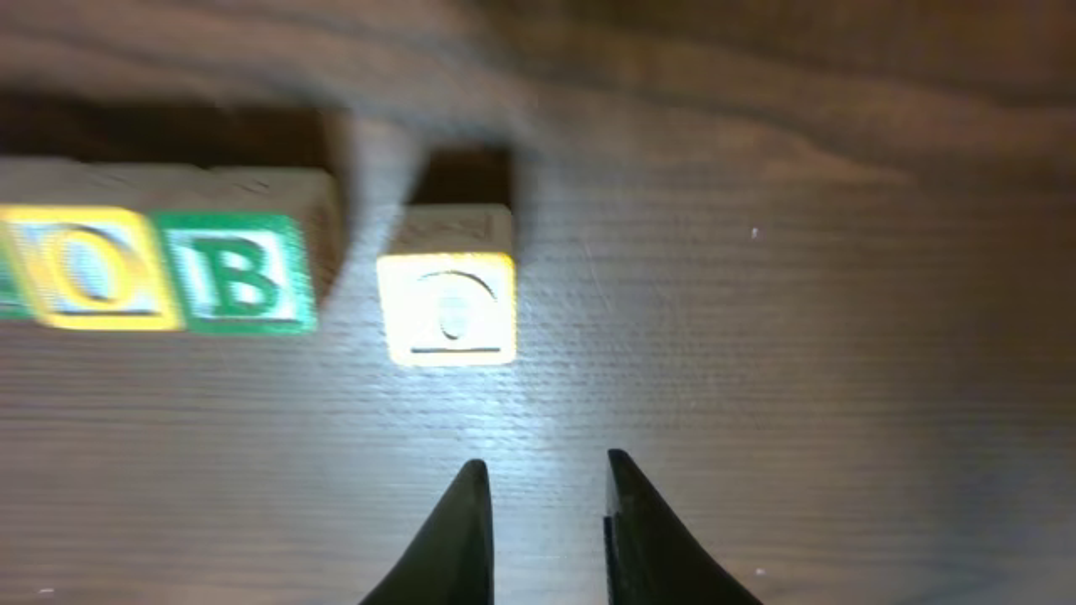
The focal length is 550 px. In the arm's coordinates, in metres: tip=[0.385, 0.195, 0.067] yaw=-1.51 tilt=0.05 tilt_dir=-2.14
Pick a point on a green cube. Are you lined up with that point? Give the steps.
Green cube: pixel (237, 252)
Spot straight below the gripper: (523, 306)
Error right in the picture ≈ -0.062 m
Error up in the picture ≈ 0.031 m
Picture right, in the arm's axes = (cos(yaw), sin(yaw)) = (cos(-1.51), sin(-1.51)) = (0.061, -0.998)
Picture up, in the arm's axes = (-sin(yaw), cos(yaw)) = (0.998, 0.061)
Move = error right · picture right + error up · picture up = -0.062 · (0.061, -0.998) + 0.031 · (0.998, 0.061) = (0.027, 0.064) m
Goal = tip + move = (0.385, 0.195) + (0.027, 0.064) = (0.412, 0.259) m
Distance to move = √(0.027² + 0.064²) = 0.069 m
Lined up (within 0.02 m)? 0.069 ≥ 0.02, so no
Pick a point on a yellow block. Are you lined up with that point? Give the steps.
Yellow block: pixel (84, 254)
Spot straight below the gripper: (523, 306)
Error right in the picture ≈ -0.094 m
Error up in the picture ≈ 0.032 m
Picture right, in the arm's axes = (cos(yaw), sin(yaw)) = (cos(-1.51), sin(-1.51)) = (0.061, -0.998)
Picture up, in the arm's axes = (-sin(yaw), cos(yaw)) = (0.998, 0.061)
Move = error right · picture right + error up · picture up = -0.094 · (0.061, -0.998) + 0.032 · (0.998, 0.061) = (0.026, 0.096) m
Goal = tip + move = (0.385, 0.195) + (0.026, 0.096) = (0.411, 0.291) m
Distance to move = √(0.026² + 0.096²) = 0.099 m
Lined up (within 0.02 m)? 0.099 ≥ 0.02, so no
